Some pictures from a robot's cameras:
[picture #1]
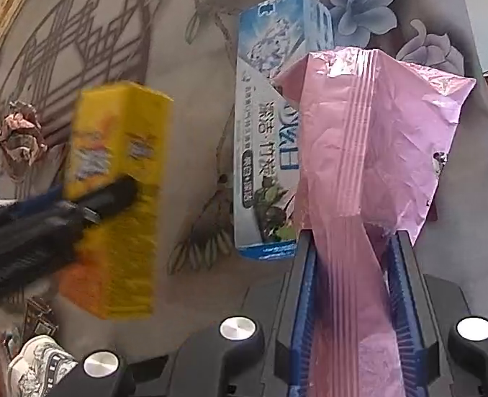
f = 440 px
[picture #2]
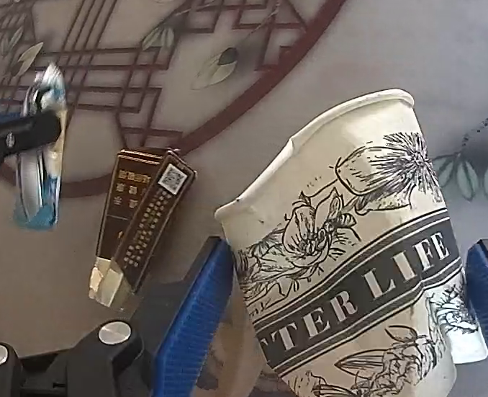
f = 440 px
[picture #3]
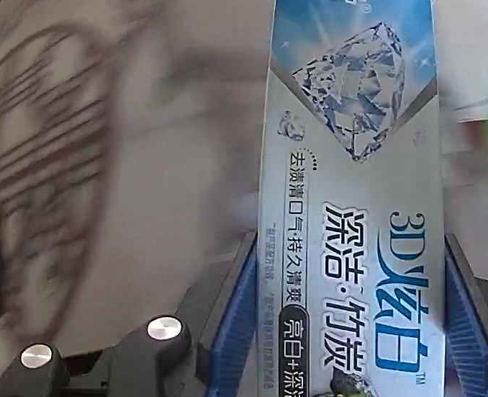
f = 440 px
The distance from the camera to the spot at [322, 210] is 10.8 cm.
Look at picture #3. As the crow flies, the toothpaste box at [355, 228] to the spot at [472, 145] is 16.5 cm.
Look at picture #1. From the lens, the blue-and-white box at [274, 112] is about 22.3 cm away.
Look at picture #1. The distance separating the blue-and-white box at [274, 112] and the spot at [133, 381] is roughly 17.0 cm.
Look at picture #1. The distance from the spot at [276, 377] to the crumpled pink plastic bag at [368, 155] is 6.9 cm.
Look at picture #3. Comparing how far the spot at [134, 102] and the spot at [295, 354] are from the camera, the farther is the spot at [134, 102].
